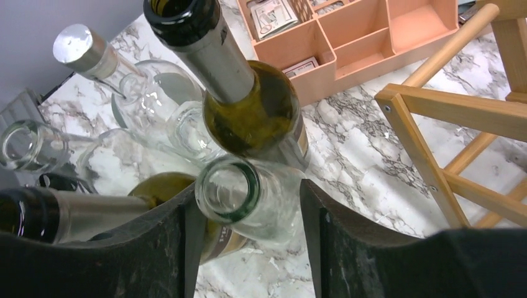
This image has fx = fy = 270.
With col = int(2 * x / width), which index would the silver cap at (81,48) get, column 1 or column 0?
column 0
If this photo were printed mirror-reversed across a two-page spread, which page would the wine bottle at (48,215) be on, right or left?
right
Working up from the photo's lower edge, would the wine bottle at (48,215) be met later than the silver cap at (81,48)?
no
